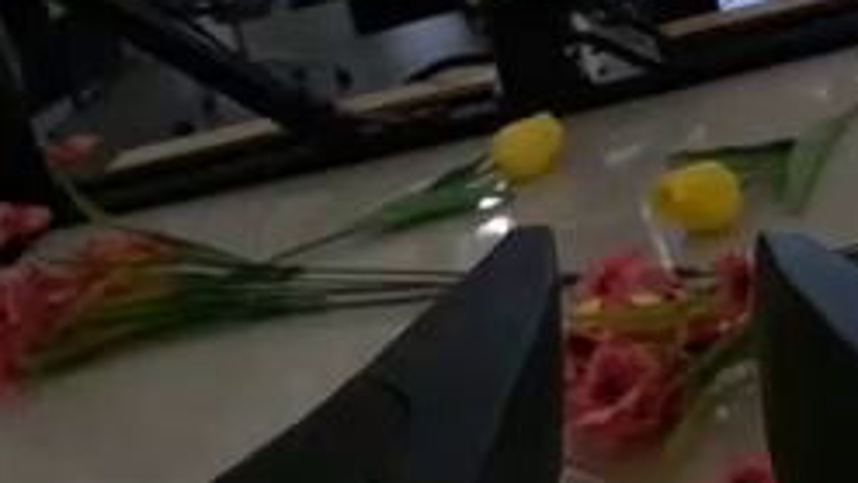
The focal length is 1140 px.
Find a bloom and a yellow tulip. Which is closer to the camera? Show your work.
Bloom: pixel (19, 220), depth ≈ 70.4 cm
Yellow tulip: pixel (699, 192), depth ≈ 54.3 cm
Compare the depths: 54.3 < 70.4
Closer: yellow tulip
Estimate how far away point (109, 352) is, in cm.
56.4
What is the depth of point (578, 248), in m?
0.563
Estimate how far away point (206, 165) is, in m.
0.791
